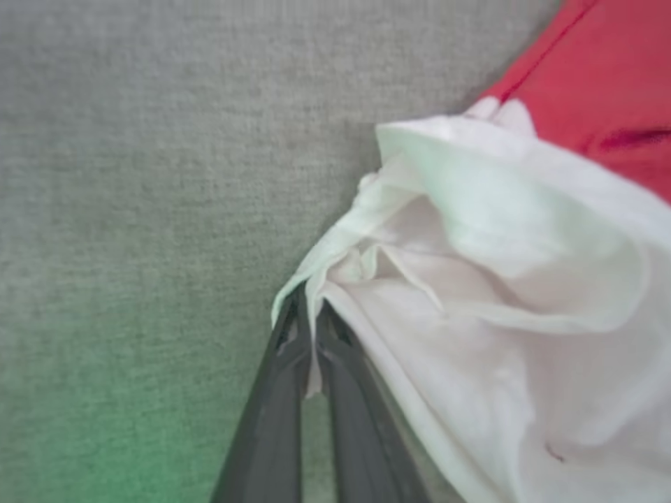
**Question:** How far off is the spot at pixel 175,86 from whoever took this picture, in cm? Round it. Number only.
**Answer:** 8

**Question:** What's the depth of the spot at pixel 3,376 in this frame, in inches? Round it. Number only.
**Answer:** 3

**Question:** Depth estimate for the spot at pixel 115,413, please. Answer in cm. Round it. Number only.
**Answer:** 8

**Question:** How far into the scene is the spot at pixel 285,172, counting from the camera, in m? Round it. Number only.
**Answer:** 0.09

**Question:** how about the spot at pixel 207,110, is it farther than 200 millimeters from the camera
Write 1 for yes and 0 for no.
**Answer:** 0

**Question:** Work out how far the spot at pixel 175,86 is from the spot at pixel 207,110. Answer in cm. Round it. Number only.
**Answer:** 1

